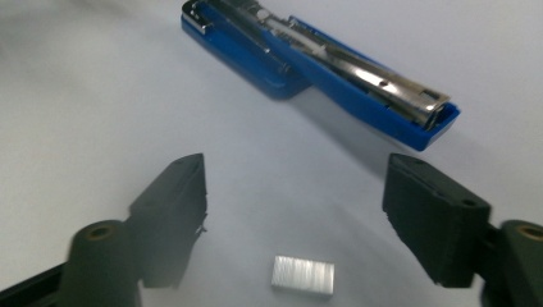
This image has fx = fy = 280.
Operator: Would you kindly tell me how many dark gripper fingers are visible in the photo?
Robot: There are two dark gripper fingers visible.
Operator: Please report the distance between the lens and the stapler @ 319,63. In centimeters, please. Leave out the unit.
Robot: 14.6
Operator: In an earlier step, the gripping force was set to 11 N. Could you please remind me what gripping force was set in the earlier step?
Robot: The gripping force was set to 11 N.
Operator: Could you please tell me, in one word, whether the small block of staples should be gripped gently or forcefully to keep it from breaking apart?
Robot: Gently
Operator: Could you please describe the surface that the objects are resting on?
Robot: The objects are resting on a plain, pale surface that looks white or light grey.
